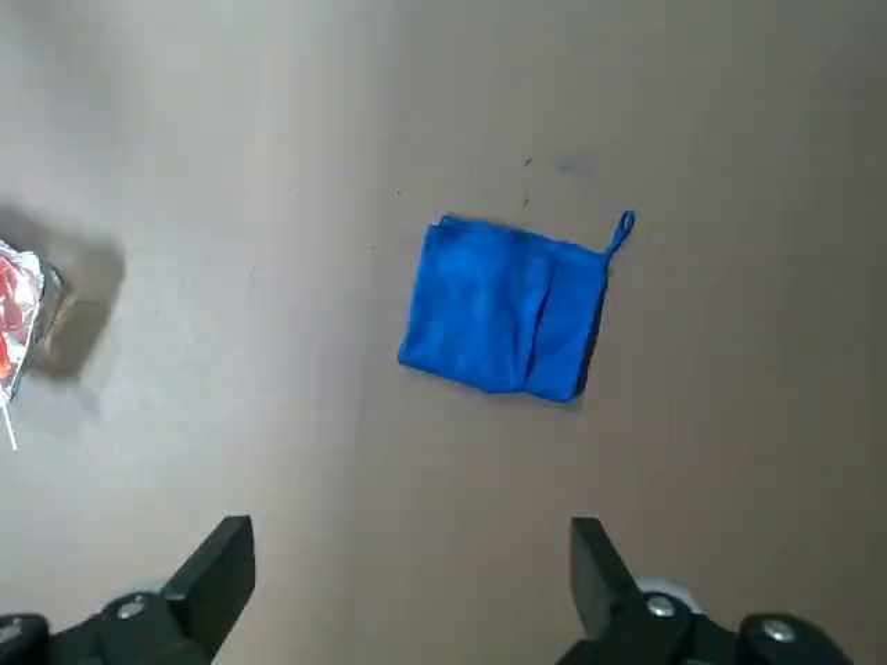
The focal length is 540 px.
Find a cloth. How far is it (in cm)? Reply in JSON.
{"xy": [506, 298], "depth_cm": 49.0}
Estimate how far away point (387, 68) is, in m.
0.482
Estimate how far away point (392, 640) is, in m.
0.550
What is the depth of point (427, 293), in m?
0.496
